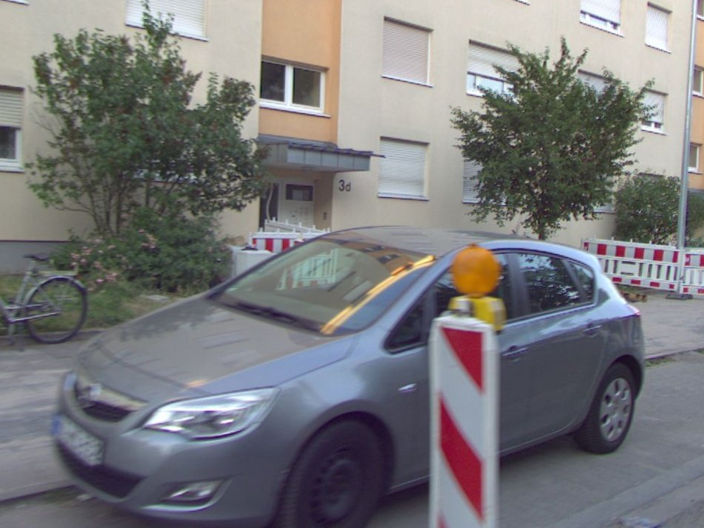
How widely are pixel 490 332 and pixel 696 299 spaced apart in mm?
13401

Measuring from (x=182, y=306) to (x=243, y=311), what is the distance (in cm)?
48

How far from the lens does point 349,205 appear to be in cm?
1700

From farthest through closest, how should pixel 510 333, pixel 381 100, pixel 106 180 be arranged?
pixel 381 100, pixel 106 180, pixel 510 333

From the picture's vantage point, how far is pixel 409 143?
18.3 m

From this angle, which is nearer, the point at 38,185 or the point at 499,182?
the point at 38,185

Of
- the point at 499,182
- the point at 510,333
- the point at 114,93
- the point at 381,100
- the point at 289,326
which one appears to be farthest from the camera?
the point at 381,100

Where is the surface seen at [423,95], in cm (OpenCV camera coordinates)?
(175, -401, 1825)

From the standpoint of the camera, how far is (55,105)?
38.0 ft

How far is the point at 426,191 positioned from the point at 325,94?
3685 millimetres

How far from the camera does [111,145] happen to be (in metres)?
11.1

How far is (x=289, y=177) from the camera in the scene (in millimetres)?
16655

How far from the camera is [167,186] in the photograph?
1212 cm

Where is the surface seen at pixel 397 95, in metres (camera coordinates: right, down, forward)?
(1.08, -3.90, 17.72)

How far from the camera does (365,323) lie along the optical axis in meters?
3.79

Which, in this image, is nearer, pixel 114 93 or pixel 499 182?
pixel 114 93

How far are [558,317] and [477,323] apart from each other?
2.65 ft

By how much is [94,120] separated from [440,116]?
9181 mm

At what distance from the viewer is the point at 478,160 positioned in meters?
17.3

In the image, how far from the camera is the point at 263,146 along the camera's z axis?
15.1 meters

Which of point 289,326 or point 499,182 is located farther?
point 499,182

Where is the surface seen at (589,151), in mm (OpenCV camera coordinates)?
(5124, -2359, 16346)

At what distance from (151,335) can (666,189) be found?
903 inches
